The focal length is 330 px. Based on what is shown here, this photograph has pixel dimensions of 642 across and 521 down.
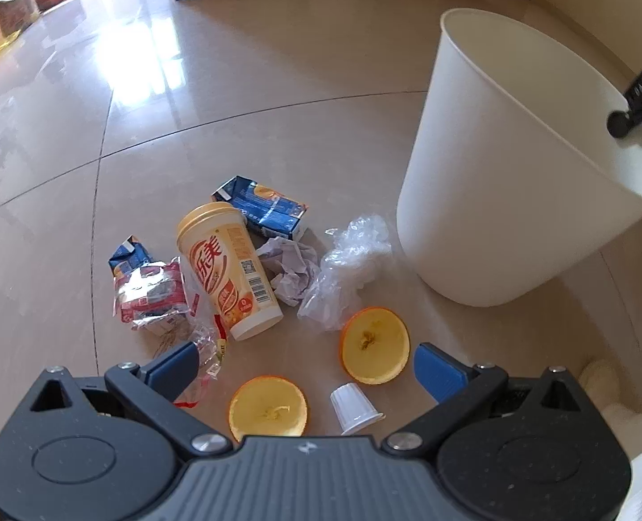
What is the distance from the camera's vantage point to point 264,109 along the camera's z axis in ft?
1.619

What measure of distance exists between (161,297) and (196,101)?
36.2 centimetres

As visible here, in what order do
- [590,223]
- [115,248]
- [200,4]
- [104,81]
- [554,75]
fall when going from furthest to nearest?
1. [200,4]
2. [104,81]
3. [115,248]
4. [554,75]
5. [590,223]

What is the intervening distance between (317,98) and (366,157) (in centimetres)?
15.1

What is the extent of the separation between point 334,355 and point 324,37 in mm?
662

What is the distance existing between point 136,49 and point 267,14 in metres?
0.328

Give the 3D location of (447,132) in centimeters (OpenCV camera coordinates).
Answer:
(9.4, -9.5, 22.3)

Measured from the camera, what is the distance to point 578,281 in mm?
413

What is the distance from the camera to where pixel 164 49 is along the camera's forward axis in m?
0.561

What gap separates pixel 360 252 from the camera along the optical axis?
0.354 meters

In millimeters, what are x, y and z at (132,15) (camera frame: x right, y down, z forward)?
(-534, -716, 649)

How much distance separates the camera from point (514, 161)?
0.176 meters

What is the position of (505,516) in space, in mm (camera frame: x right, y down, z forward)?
(31, 42, 36)

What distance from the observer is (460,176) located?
0.232m

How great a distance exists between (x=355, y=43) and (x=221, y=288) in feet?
2.045

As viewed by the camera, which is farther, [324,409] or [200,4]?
[200,4]

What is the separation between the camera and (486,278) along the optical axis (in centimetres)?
29.8

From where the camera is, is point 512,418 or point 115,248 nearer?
point 512,418

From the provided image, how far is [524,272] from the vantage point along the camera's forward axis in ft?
0.853

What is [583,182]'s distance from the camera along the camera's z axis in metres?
0.146

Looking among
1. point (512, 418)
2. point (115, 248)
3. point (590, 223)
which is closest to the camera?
point (512, 418)

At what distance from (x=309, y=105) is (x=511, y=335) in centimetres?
46.0
